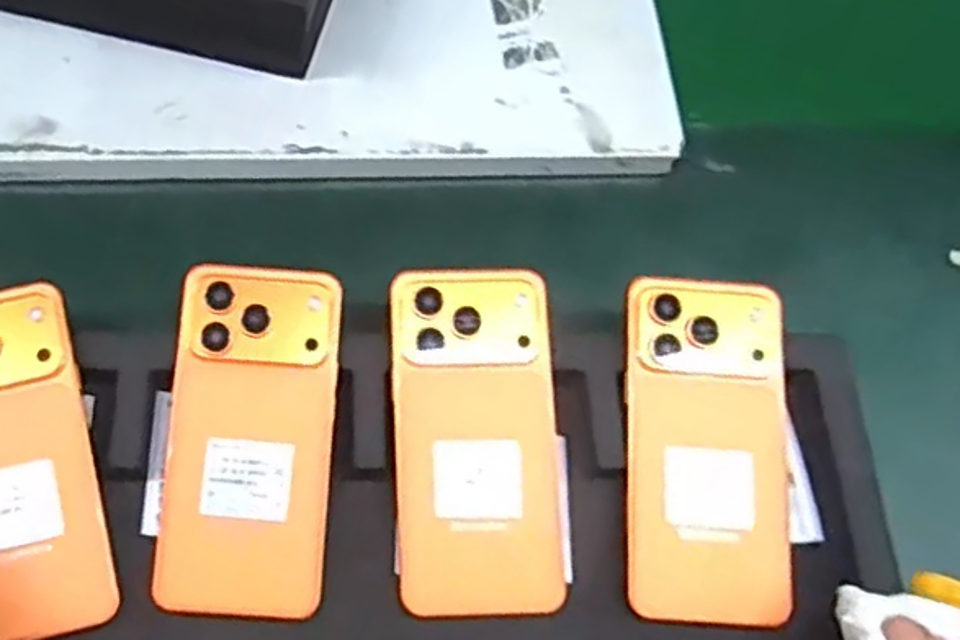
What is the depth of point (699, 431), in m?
0.437
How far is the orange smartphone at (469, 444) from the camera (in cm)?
43.8
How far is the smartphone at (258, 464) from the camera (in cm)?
43.2
